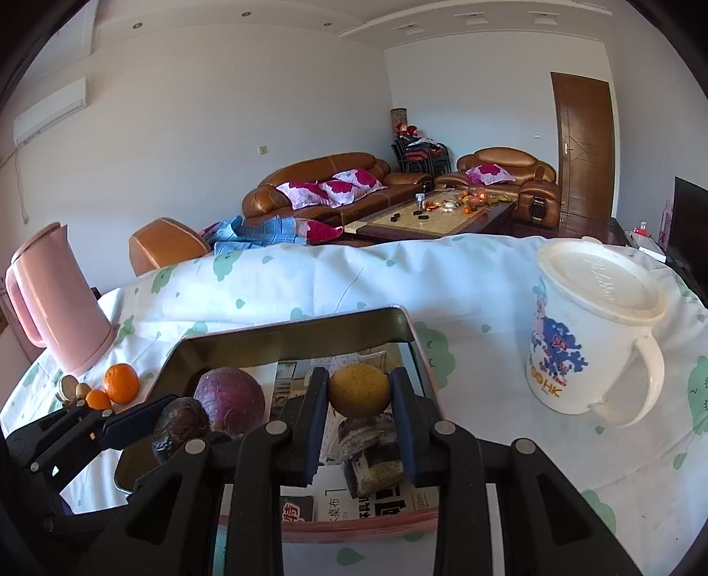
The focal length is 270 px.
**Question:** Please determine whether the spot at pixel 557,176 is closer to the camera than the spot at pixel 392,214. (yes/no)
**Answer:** no

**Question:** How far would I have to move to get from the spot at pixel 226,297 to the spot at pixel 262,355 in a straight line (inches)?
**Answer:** 4

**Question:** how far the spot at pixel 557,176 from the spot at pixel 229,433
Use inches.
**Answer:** 169

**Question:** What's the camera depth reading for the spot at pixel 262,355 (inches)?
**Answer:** 9

